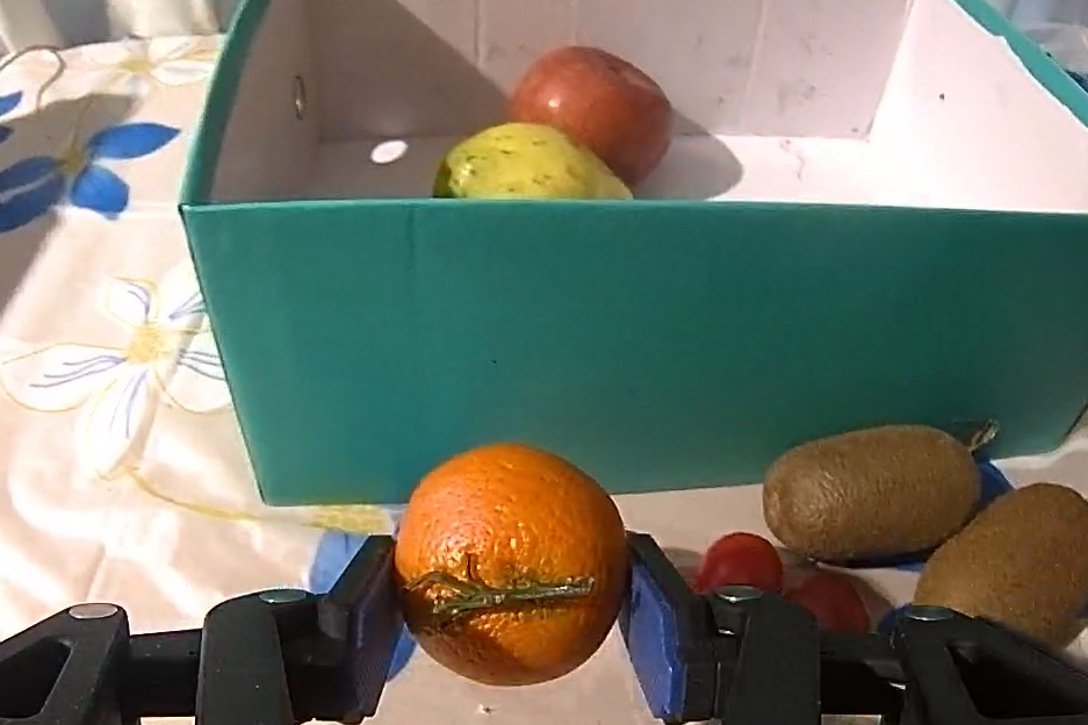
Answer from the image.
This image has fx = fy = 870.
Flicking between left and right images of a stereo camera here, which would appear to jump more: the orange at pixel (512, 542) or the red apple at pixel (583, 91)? The orange
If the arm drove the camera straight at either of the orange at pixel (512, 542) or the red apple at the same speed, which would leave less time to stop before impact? The orange
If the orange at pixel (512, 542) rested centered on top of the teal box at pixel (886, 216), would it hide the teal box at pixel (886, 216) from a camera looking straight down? No
